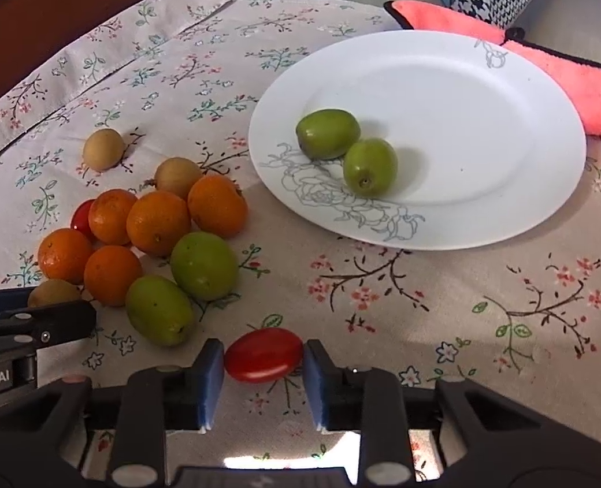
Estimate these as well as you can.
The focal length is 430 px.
- Find a red cherry tomato. Give the pixel, then the depth in centimeters. Return JSON.
- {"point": [265, 358], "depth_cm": 13.8}
- What is the depth value of the spot at pixel (203, 167)? [centimeters] Return JSON.
- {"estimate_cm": 25.7}
- Point to the white plate, then give the depth in centimeters. Return JSON.
- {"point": [469, 92], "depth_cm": 25.7}
- Answer this for the image: the spot at pixel (127, 259) closer to the camera than the spot at pixel (233, 164)? Return JSON.
- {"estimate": true}
